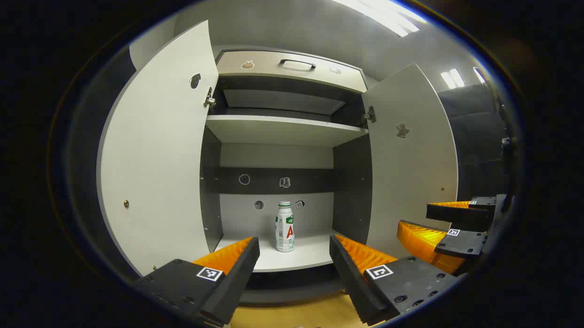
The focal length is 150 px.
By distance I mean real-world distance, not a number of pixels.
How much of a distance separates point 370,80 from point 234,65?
2.630 m

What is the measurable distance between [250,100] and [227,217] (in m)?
0.556

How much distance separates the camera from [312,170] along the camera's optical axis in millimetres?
643

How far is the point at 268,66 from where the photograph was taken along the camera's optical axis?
38.0 cm

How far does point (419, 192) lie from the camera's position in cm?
24.3

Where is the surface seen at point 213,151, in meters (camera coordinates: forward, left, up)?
(0.470, 0.272, 0.052)

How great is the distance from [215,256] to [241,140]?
52.9cm

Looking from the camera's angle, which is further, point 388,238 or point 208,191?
point 208,191

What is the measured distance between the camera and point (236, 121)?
0.378 m

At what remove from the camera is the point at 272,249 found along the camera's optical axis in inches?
17.56

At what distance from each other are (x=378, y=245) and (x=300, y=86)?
62.8 centimetres

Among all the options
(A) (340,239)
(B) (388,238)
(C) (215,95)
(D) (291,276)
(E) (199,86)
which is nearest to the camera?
(A) (340,239)

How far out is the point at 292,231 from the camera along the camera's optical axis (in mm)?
440

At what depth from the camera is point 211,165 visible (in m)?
0.446

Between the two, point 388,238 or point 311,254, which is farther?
point 311,254

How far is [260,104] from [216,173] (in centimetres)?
36.7

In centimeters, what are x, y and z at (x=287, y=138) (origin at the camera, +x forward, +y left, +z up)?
(54.2, 1.5, 10.7)

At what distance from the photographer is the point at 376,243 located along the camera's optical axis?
343 mm

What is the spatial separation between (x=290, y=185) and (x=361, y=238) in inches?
14.51

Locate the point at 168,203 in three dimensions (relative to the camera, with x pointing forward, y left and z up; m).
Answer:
(0.168, 0.193, -0.068)

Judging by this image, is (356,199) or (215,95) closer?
(215,95)

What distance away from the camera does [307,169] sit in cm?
63.9

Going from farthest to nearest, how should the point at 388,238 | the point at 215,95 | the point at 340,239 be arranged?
the point at 215,95 > the point at 388,238 > the point at 340,239
